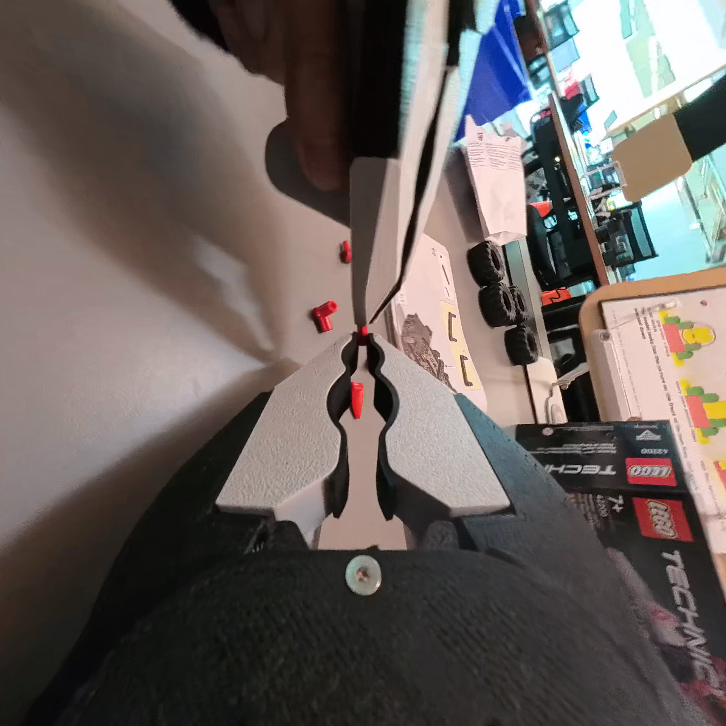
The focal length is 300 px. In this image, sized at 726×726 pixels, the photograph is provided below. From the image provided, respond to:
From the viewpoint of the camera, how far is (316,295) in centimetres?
19.4

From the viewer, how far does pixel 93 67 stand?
130mm

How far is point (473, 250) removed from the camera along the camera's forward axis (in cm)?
39.2

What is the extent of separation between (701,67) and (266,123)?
7710mm

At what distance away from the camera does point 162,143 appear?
5.67 inches

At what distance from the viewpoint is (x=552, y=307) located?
1.843 m

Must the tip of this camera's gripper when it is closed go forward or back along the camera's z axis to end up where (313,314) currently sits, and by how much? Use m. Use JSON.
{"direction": "forward", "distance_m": 0.036}

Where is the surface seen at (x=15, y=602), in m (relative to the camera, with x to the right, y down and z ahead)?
(-0.099, 0.068, 0.086)

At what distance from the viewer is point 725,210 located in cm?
453.4

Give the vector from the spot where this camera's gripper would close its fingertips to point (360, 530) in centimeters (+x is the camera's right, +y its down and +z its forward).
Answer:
(-0.2, 11.2, 2.5)

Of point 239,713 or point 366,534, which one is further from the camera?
point 366,534

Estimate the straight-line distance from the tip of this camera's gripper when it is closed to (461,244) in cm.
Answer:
30.0

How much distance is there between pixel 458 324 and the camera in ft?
1.072

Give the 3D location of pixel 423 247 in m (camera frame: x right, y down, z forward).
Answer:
(0.061, -0.116, 0.307)

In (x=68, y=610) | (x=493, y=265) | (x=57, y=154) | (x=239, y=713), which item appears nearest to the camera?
(x=239, y=713)

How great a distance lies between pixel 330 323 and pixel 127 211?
0.348ft

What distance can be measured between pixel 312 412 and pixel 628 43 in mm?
7731

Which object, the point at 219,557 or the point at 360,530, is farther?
the point at 360,530

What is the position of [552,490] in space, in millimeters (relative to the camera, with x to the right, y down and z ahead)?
(42, 28, 67)

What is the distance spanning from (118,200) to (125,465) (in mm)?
107

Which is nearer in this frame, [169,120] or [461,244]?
[169,120]

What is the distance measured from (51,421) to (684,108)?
7.579ft

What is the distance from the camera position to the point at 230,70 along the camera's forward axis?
18.2 centimetres

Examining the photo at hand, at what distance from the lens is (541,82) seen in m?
4.724

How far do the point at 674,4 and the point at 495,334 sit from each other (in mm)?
7683

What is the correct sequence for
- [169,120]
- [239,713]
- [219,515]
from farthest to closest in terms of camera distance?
[169,120]
[219,515]
[239,713]

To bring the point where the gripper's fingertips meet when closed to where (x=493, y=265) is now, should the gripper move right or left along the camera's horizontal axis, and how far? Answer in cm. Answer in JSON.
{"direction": "right", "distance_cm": 16.3}
